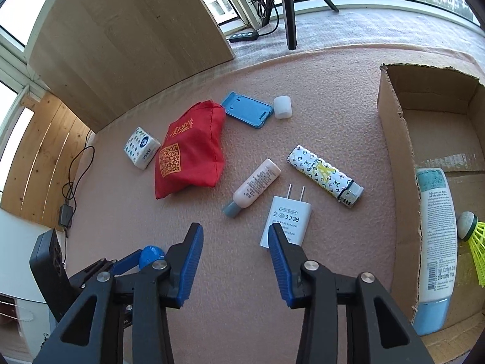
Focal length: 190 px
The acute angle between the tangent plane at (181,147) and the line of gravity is 64 degrees.
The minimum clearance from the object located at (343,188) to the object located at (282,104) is 48 mm.
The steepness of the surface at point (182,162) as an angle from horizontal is 21 degrees.
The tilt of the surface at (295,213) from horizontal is 2 degrees.
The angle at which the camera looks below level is 58 degrees.
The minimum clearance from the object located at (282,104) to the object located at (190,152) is 60 mm.
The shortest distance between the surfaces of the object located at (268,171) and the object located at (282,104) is 62 mm.
